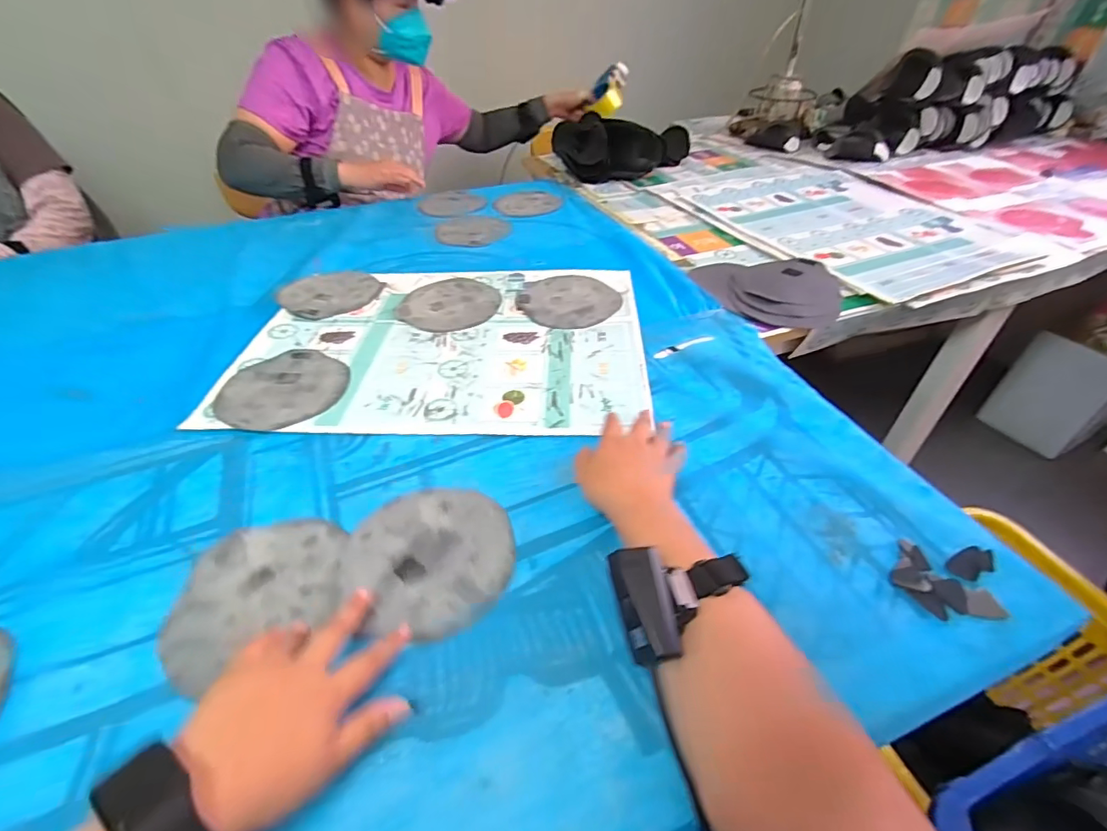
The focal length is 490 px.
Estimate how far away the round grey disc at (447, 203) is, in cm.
111.3
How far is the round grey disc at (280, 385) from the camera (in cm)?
60.6
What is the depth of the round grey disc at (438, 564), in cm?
43.5
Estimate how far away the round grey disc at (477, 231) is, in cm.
98.7
